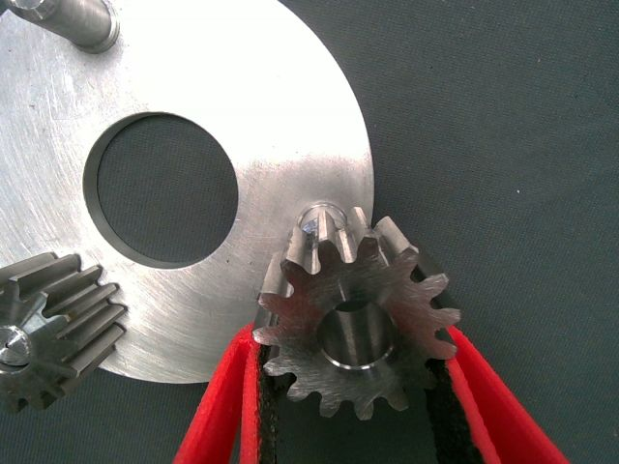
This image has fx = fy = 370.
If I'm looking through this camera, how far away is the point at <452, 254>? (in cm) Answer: About 13.1 centimeters
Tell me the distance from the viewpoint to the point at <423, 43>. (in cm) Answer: About 11.8 centimeters
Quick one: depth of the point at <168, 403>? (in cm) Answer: About 14.3 centimeters
